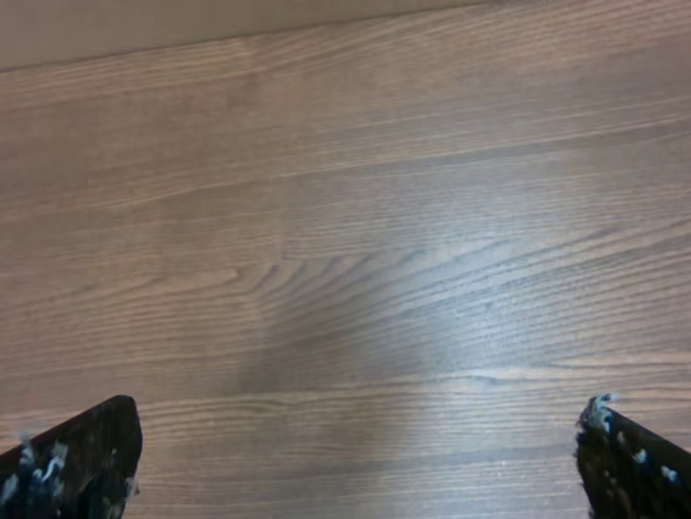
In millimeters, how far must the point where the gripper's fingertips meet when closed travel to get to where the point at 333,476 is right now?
375

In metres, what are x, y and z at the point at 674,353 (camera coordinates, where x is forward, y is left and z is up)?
(0.413, -0.302, -0.087)

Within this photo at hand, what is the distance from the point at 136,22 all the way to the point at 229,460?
447 mm

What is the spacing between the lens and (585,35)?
47.2cm

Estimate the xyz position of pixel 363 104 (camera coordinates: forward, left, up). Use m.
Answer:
(0.487, -0.019, 0.161)

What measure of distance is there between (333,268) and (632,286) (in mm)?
285

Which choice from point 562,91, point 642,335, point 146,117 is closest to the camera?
point 642,335

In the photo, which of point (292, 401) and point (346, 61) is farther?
point (346, 61)

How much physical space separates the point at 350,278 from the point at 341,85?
0.672 feet

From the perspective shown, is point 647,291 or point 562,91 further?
point 562,91

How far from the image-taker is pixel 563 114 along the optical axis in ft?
1.513

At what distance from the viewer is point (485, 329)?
1.431ft

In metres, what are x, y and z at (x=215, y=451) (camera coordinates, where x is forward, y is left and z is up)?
(0.446, 0.123, -0.182)

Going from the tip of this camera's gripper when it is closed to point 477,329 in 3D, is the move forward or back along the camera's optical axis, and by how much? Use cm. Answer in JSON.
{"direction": "forward", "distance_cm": 34.2}

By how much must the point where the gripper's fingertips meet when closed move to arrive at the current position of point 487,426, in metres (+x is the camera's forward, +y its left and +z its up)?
(0.327, -0.127, -0.119)

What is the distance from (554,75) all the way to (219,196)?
1.203ft

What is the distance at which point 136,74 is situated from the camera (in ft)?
1.717

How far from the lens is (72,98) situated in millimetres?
527

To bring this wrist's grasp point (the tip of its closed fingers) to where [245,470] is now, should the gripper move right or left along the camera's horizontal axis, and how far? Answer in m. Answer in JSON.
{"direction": "left", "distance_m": 0.097}

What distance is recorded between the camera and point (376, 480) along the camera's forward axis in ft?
1.396

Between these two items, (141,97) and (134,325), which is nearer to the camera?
(134,325)

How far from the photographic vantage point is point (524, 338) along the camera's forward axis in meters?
0.431

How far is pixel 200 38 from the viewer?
1.689 feet

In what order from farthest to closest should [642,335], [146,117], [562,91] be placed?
[146,117], [562,91], [642,335]

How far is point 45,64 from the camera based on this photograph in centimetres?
53.8

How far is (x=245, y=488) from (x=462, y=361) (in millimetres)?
235

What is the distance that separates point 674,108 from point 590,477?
1.626 feet
